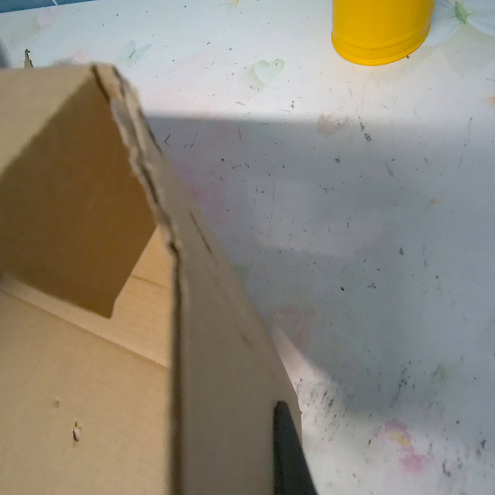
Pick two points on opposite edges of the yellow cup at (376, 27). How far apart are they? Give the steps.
Actual size ≈ 8.4 cm
Opposite edges: (333, 27), (429, 27)
Apparent size = 429 - 333 = 96 px
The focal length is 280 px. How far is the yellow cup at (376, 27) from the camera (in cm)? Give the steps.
Distance = focal length · actual size / apparent size = 280 · 8.4 / 96 = 24.5 cm
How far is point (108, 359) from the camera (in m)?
0.22
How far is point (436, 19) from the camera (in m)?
0.28
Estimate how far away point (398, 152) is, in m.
0.24
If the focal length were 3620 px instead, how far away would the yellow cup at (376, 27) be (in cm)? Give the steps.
Distance = focal length · actual size / apparent size = 3620 · 8.4 / 96 = 316.8 cm
